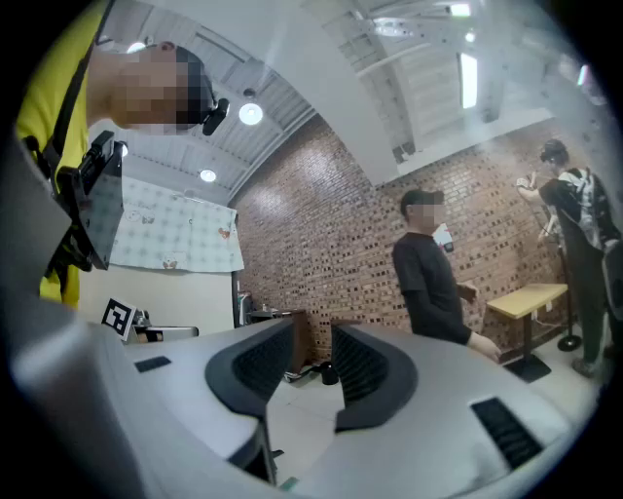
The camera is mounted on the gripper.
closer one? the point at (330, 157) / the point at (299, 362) point at (299, 362)
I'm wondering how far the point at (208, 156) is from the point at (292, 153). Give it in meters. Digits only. 2.94
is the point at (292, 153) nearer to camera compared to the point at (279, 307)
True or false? False
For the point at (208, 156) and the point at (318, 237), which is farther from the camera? point at (208, 156)
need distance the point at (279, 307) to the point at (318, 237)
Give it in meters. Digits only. 1.56
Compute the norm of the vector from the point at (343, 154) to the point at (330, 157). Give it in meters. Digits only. 0.27
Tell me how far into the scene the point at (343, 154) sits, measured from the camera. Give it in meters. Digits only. 2.28
